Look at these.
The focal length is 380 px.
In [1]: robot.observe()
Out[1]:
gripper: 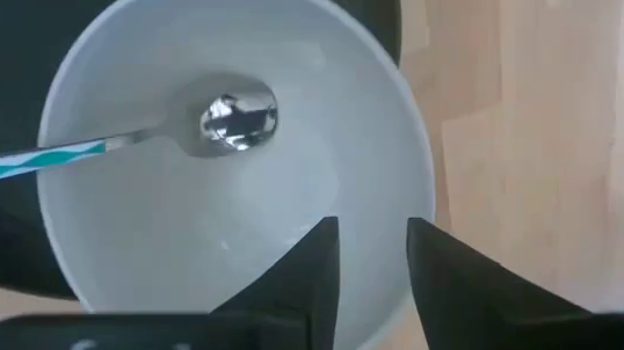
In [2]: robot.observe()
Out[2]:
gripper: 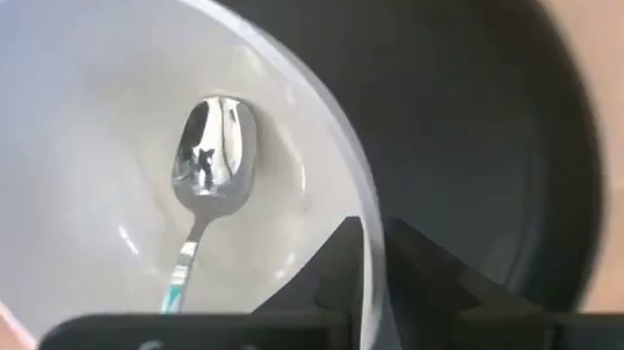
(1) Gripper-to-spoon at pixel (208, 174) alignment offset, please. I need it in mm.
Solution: 63 millimeters to the left, 4 millimeters up
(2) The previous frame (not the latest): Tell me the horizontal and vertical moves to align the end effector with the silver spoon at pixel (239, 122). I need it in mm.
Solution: 63 millimeters to the left, 13 millimeters up
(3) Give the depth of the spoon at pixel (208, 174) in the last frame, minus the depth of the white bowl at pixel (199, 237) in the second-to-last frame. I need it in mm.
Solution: -49 millimeters
